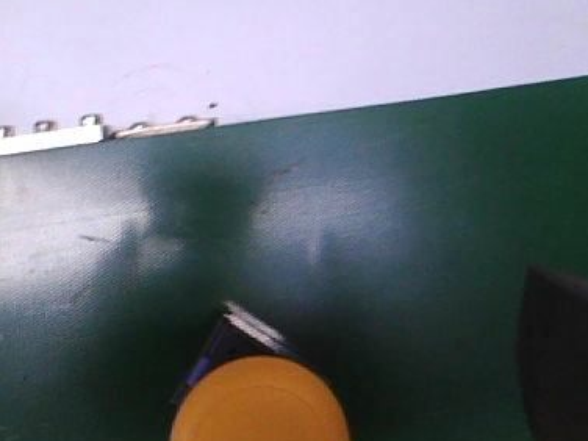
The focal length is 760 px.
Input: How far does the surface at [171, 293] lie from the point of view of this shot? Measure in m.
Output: 0.232 m
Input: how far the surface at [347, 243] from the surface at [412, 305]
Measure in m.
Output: 0.027 m
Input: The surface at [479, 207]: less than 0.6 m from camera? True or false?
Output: True
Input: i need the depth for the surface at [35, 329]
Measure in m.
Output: 0.228 m
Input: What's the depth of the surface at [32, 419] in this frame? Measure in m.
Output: 0.228 m
